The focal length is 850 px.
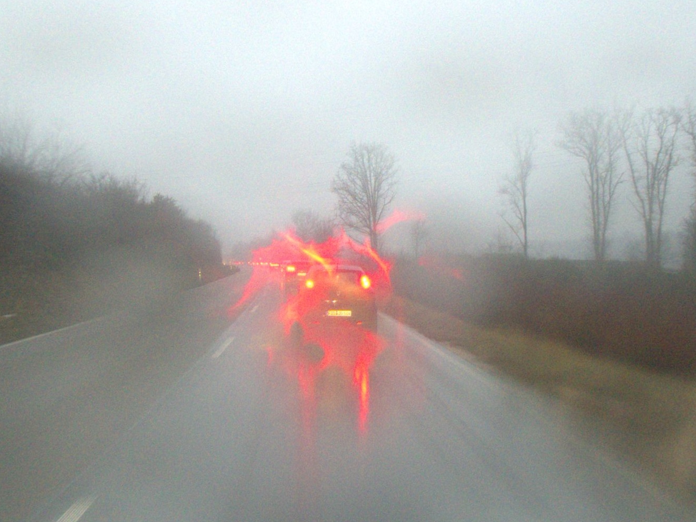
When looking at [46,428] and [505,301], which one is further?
[505,301]

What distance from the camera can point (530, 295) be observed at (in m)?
28.1

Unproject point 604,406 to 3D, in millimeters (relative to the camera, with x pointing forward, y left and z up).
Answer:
(9346, -2804, -1508)

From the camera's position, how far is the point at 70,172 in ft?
132

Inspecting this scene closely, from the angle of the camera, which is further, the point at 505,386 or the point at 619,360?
the point at 619,360

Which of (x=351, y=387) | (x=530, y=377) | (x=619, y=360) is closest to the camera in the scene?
(x=530, y=377)

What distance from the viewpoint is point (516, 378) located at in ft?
38.5

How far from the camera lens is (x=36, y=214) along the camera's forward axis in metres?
33.9

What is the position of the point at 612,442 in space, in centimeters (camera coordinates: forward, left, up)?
(758, -234, -152)

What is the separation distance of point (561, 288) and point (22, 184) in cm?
2179

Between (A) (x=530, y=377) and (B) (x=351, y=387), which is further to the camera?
(B) (x=351, y=387)

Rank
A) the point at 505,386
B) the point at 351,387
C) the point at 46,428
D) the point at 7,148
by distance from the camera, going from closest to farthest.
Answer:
the point at 46,428, the point at 505,386, the point at 351,387, the point at 7,148

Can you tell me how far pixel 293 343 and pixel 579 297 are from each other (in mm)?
9133

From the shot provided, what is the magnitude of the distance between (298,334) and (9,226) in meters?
18.4

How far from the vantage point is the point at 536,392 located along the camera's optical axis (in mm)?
10460

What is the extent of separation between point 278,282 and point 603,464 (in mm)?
36893

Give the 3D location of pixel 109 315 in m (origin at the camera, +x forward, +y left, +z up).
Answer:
(23.47, 6.60, -1.44)

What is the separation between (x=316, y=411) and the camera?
16582 mm

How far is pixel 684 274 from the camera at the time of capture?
7096mm

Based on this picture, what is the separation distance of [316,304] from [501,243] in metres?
20.4

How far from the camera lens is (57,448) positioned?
6905mm

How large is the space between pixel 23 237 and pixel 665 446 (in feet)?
94.6

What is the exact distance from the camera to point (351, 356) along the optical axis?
16.7 metres
